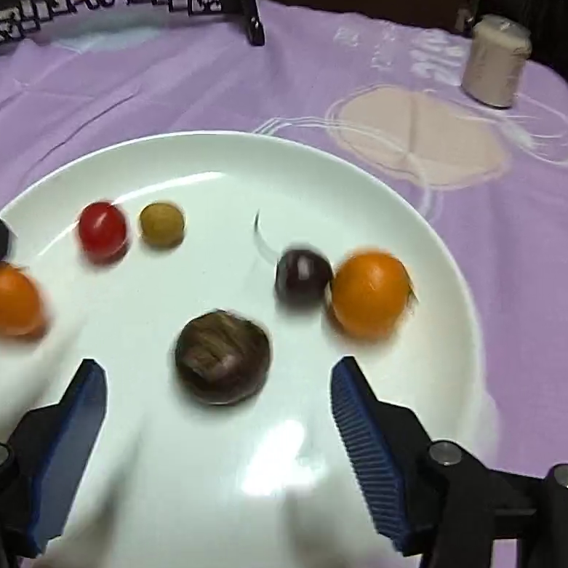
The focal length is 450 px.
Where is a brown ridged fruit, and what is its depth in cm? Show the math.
Position in the image: (223, 366)
Endpoints: (174, 345), (267, 373)
Size in pixels = √((267 - 174)² + (373 - 345)²) = 97 px
Actual size ≈ 4.0 cm
Depth = focal length × actual size / size in pixels = 450 × 4.0 / 97 = 18.6 cm
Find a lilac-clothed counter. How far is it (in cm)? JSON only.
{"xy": [554, 287], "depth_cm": 22.4}
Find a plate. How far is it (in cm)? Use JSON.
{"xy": [198, 157], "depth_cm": 27.5}
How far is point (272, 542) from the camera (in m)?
0.14
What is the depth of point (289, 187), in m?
0.27
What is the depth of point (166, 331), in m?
0.21
